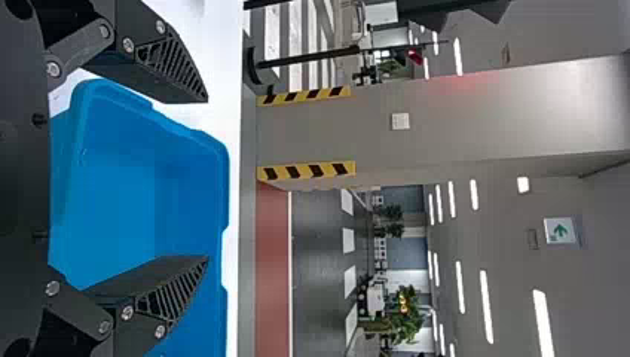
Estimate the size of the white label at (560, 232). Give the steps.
Actual size: about 22.5 cm
Edge pixels: (560, 217), (560, 243)
Size in the image = 243 - 217 = 26 px
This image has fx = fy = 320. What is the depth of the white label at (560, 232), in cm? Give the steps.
Distance = focal length * actual size / size in the image = 320 * 22.5 / 26 = 276.9 cm
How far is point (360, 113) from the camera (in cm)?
251.9
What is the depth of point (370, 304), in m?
8.725
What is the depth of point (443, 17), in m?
1.990
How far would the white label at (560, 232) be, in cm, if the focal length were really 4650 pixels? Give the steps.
Distance = focal length * actual size / size in the image = 4650 * 22.5 / 26 = 4024.0 cm
